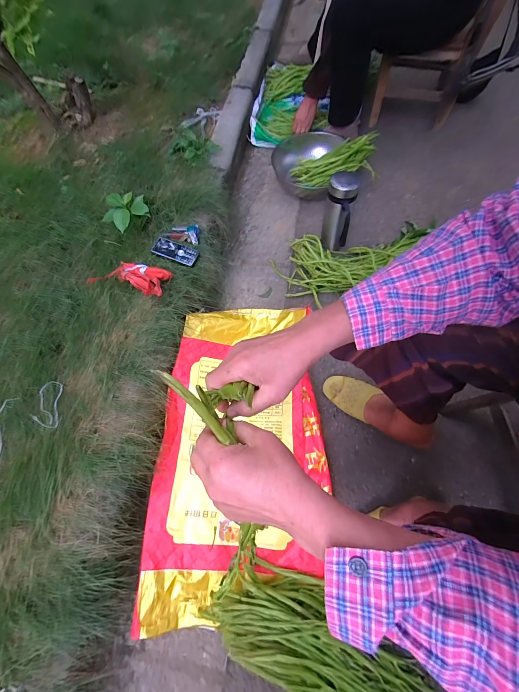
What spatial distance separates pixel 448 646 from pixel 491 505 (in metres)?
0.634

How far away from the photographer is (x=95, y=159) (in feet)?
3.914

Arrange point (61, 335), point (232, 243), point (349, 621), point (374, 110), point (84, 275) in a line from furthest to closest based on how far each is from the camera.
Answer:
point (374, 110)
point (232, 243)
point (84, 275)
point (61, 335)
point (349, 621)

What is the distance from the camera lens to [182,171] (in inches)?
37.22

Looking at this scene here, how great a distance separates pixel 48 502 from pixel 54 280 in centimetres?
59.0

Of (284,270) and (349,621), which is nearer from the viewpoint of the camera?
(349,621)

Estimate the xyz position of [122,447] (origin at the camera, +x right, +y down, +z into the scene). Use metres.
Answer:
(-0.273, 0.203, 0.584)

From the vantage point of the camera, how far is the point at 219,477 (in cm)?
25.5

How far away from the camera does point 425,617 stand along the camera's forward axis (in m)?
0.189

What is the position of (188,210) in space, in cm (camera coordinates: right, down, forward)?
(-21.3, -40.6, 87.5)

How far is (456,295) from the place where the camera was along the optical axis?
29.1 centimetres

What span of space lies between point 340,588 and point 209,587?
52.8cm

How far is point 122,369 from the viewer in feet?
2.131

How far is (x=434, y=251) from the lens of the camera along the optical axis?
0.975ft

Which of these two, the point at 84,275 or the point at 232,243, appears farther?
the point at 232,243

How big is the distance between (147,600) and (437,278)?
2.379 feet

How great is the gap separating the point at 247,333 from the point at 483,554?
0.675 metres

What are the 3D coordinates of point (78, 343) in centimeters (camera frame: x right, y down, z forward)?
(-47.1, -0.5, 76.0)

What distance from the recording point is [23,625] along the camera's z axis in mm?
471

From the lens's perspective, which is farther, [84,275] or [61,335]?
[84,275]

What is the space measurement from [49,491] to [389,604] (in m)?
0.648

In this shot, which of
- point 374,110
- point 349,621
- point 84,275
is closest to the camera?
point 349,621

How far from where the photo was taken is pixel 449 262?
0.284 meters
